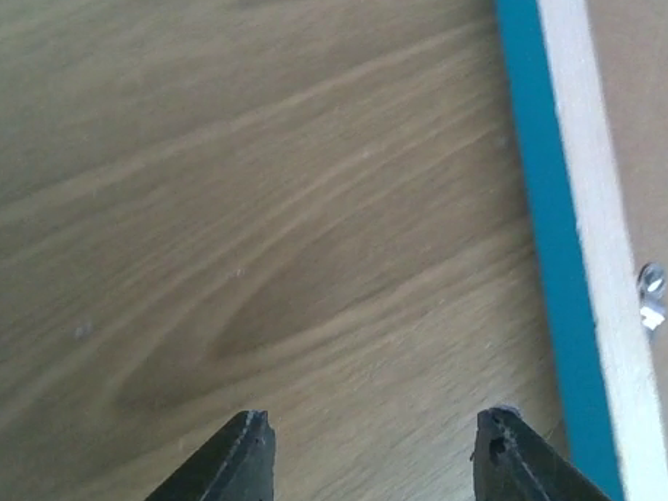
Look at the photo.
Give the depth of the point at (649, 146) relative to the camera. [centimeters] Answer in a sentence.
The point at (649, 146) lies at roughly 16.6 centimetres from the camera.
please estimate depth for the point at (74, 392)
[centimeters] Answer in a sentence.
Along the camera's viewing axis, the point at (74, 392) is 12.8 centimetres out.
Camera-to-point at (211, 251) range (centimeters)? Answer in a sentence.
The picture puts the point at (211, 251) at a depth of 13.8 centimetres.
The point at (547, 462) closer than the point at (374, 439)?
yes
